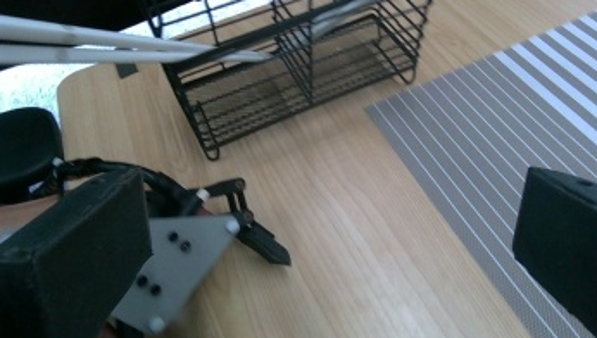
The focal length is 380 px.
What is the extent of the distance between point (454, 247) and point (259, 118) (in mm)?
198

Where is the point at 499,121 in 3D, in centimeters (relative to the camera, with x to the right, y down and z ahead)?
(17.8, -4.2, 33.1)

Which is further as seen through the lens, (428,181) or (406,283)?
(428,181)

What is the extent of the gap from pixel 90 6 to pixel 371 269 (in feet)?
3.669

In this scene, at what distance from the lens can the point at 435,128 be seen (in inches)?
13.09

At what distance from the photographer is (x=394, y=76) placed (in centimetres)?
36.9

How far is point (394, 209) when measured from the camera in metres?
0.296

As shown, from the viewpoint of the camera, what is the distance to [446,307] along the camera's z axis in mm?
256

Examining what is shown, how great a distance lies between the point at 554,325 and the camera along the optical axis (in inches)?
9.67

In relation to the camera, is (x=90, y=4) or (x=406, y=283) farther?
(x=90, y=4)

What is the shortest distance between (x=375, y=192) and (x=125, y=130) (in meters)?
0.242

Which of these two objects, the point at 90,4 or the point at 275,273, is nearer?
the point at 275,273

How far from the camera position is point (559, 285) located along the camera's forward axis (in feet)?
0.250

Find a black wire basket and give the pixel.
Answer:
[294,54]

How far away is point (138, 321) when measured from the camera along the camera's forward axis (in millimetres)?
193

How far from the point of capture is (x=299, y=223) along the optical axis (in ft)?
0.975

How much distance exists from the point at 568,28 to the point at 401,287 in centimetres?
33.4

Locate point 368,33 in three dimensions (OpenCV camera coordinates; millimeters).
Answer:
(75, -146, 401)
